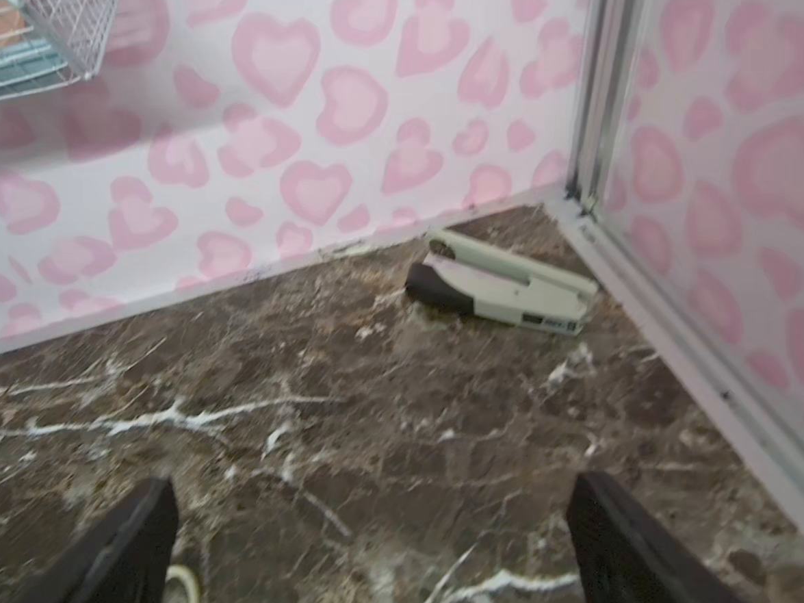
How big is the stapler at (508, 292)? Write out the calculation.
Real size ≈ 14.3 cm
Opposite edges: (417, 260), (588, 320)
Size in pixels = √((588 - 417)² + (320 - 260)²) = 181 px
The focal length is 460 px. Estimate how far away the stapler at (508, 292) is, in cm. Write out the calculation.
Depth = focal length × real size / size in pixels = 460 × 14.3 / 181 = 36.3 cm
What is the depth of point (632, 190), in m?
0.473
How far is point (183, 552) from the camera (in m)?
0.087
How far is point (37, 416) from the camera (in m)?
0.401
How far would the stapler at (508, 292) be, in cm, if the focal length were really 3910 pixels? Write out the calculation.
Depth = focal length × real size / size in pixels = 3910 × 14.3 / 181 = 308.9 cm
